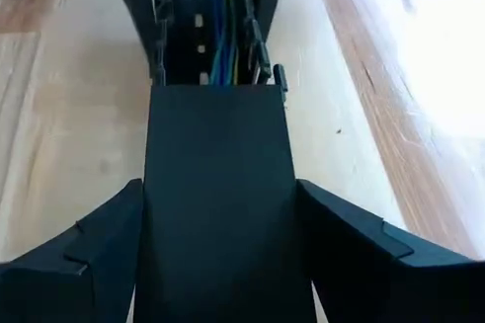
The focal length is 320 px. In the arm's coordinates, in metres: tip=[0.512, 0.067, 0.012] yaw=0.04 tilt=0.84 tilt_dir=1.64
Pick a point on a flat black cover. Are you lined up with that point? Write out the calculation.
Flat black cover: pixel (218, 185)
Where the gripper would land if lowered vertically: (232, 198)
Error right in the image ≈ -0.005 m
Error up in the image ≈ -0.001 m
Image right, in the arm's axes = (cos(yaw), sin(yaw)) = (cos(0.04), sin(0.04)) = (0.999, 0.040)
Image up, in the arm's axes = (-sin(yaw), cos(yaw)) = (-0.040, 0.999)
Move = error right × image right + error up × image up = -0.005 × (0.999, 0.040) + (-0.001) × (-0.040, 0.999) = (-0.005, -0.001) m
Goal = tip + move = (0.512, 0.067) + (-0.005, -0.001) = (0.507, 0.066) m
Length of the move = √((-0.005)² + (-0.001)²) = 0.005 m
Lined up (within 0.02 m)? 0.005 < 0.02, so yes
